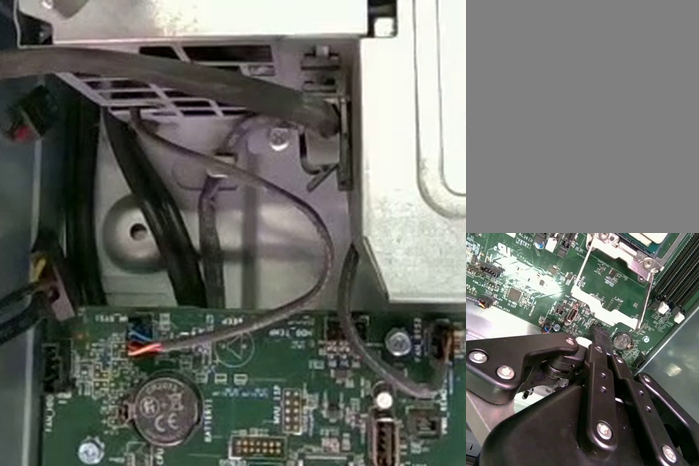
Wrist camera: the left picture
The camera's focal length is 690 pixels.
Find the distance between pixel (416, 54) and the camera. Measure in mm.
Pixel (416, 54) sits about 132 mm away.
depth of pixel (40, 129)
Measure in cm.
Its depth is about 17.8 cm.
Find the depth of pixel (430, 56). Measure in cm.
Roughly 13.1 cm.
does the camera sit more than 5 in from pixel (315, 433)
Yes
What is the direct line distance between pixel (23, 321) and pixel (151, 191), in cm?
About 6.8 cm apart.
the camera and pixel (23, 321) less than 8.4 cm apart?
No
